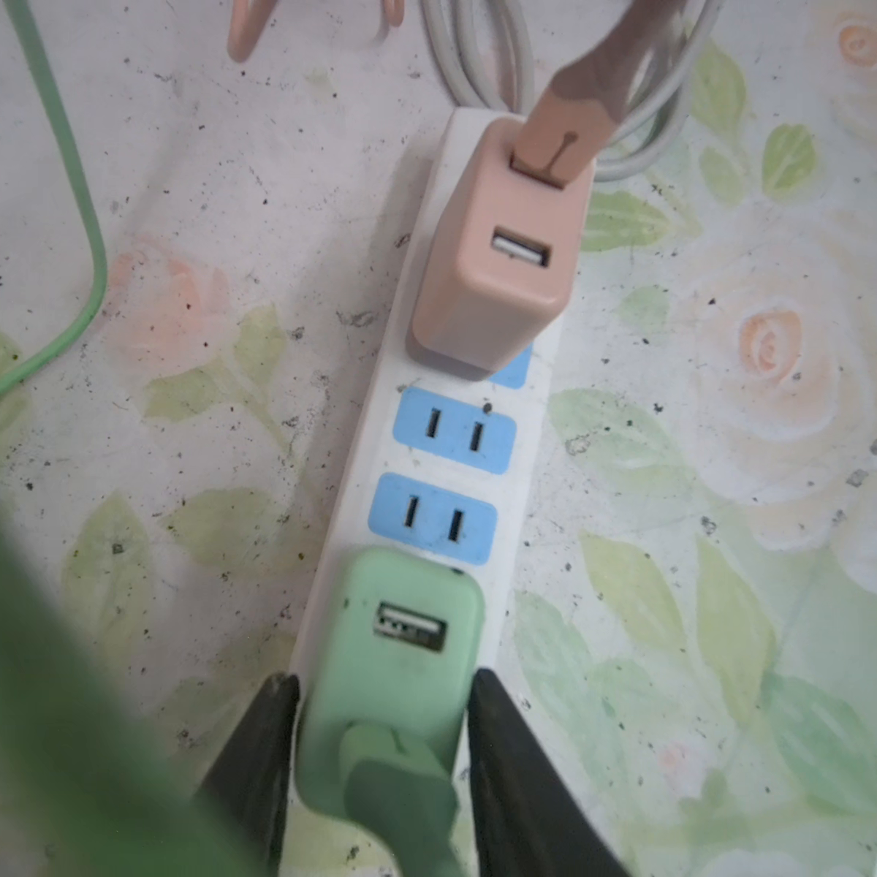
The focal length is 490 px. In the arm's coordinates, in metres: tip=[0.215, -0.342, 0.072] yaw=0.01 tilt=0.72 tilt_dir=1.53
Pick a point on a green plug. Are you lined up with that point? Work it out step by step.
Green plug: pixel (397, 645)
Spot straight below the gripper: (378, 707)
Offset right in the image: about 0.003 m
Offset up in the image: about 0.013 m
Image right, in the arm's axes = (cos(yaw), sin(yaw)) = (cos(0.01), sin(0.01)) = (1.000, 0.010)
Image up, in the arm's axes = (-sin(yaw), cos(yaw)) = (-0.010, 1.000)
Move = offset right * image right + offset up * image up = 0.003 * (1.000, 0.010) + 0.013 * (-0.010, 1.000) = (0.003, 0.013) m
Target = tip + move = (0.215, -0.342) + (0.003, 0.013) = (0.218, -0.329) m
Distance to move = sqrt(0.003^2 + 0.013^2) = 0.013 m
Lined up (within 0.02 m)? 0.013 < 0.02, so yes
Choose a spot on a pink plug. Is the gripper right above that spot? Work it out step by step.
Pink plug: pixel (488, 280)
Spot straight below the gripper: (378, 707)
Offset right in the image: about 0.021 m
Offset up in the image: about 0.075 m
Image right, in the arm's axes = (cos(yaw), sin(yaw)) = (cos(0.01), sin(0.01)) = (1.000, 0.010)
Image up, in the arm's axes = (-sin(yaw), cos(yaw)) = (-0.010, 1.000)
Move = offset right * image right + offset up * image up = 0.021 * (1.000, 0.010) + 0.075 * (-0.010, 1.000) = (0.020, 0.075) m
Target = tip + move = (0.215, -0.342) + (0.020, 0.075) = (0.235, -0.267) m
Distance to move = sqrt(0.020^2 + 0.075^2) = 0.078 m
Lined up (within 0.02 m)? 0.078 >= 0.02, so no
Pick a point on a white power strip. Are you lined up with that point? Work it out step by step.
White power strip: pixel (365, 455)
Spot straight below the gripper: (378, 707)
Offset right in the image: about -0.001 m
Offset up in the image: about 0.052 m
Image right, in the arm's axes = (cos(yaw), sin(yaw)) = (cos(0.01), sin(0.01)) = (1.000, 0.010)
Image up, in the arm's axes = (-sin(yaw), cos(yaw)) = (-0.010, 1.000)
Move = offset right * image right + offset up * image up = -0.001 * (1.000, 0.010) + 0.052 * (-0.010, 1.000) = (-0.002, 0.052) m
Target = tip + move = (0.215, -0.342) + (-0.002, 0.052) = (0.213, -0.290) m
Distance to move = sqrt((-0.002)^2 + 0.052^2) = 0.052 m
Lined up (within 0.02 m)? 0.052 >= 0.02, so no
